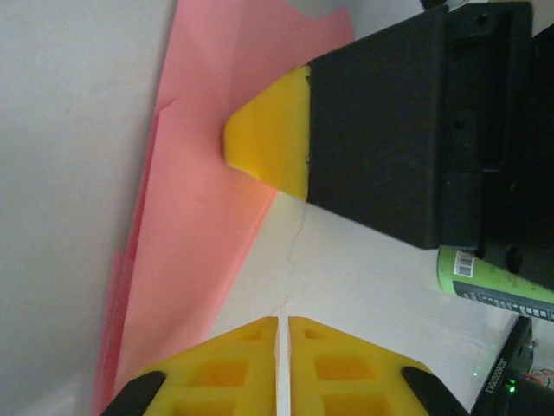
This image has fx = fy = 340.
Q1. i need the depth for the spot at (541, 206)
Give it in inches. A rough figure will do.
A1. about 3 in

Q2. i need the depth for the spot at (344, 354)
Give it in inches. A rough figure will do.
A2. about 3 in

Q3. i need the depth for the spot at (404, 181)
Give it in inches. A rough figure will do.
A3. about 3 in

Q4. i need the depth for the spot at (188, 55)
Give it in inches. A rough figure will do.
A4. about 4 in

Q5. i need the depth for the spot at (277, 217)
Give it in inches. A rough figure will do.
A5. about 5 in

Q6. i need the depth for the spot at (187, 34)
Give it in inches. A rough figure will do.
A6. about 4 in

